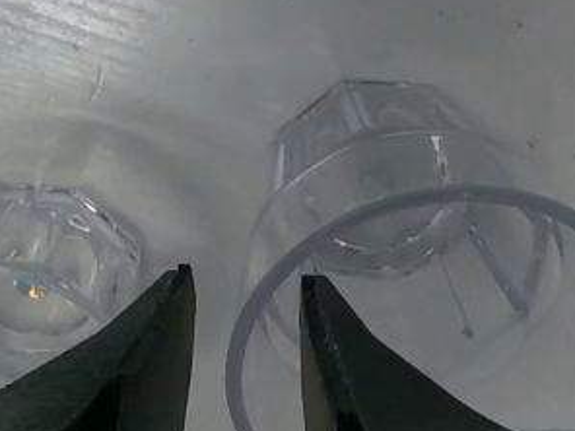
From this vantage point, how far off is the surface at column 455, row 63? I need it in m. 0.211
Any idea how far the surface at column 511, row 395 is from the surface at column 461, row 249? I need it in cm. 6.6
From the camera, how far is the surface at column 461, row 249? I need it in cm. 23.9
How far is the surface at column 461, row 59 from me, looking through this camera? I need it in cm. 21.1
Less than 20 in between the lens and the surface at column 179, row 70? Yes.
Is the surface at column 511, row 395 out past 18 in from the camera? No.
